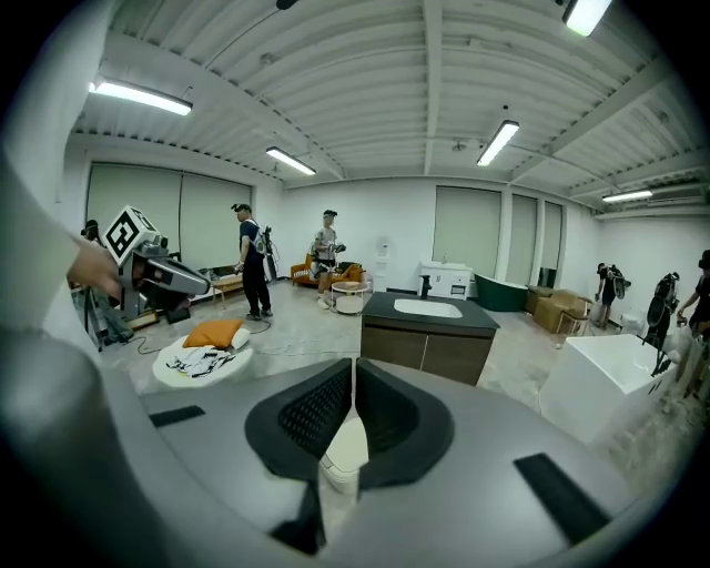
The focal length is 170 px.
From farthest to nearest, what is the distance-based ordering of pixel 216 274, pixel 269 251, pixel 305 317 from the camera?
pixel 216 274
pixel 305 317
pixel 269 251

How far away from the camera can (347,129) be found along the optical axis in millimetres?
2008

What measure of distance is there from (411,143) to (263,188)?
3.615 meters

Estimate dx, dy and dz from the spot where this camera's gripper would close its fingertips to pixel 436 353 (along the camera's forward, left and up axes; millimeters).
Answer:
(760, -460, -361)

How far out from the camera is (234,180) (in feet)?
9.519

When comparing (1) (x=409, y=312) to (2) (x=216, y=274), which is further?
(2) (x=216, y=274)

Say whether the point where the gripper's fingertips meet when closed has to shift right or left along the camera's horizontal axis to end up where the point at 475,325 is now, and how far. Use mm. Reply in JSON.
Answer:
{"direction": "right", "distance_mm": 641}

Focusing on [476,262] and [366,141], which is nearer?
[366,141]

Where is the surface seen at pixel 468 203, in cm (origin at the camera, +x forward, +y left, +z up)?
(307.6, -242.1, 168.2)

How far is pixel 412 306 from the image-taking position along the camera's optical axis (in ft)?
3.515

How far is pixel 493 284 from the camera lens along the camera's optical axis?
2.575 meters

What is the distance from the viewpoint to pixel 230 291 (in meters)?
3.390

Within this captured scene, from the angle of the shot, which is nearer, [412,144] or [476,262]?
[412,144]

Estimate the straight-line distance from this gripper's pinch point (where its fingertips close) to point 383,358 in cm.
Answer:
97.2

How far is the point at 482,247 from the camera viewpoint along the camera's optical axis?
3.150m

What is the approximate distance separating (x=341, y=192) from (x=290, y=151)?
1.580m

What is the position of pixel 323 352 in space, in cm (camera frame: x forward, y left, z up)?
(168.7, 35.8, -75.7)

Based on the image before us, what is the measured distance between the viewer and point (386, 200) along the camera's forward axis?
356.5 cm

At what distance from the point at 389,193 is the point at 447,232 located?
1542mm

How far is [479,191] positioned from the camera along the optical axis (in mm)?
2946

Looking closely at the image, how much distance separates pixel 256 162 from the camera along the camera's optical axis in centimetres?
287.8

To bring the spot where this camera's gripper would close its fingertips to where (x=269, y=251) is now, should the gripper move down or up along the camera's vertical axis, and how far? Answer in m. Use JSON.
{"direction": "up", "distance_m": 0.464}

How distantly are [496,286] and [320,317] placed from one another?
313.6 centimetres

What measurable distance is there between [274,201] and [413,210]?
12.031 feet

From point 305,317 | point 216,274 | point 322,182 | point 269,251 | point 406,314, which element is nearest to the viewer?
point 406,314

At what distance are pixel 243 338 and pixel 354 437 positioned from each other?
1.225 metres

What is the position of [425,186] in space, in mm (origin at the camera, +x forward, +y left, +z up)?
(3248, -1489, 2053)
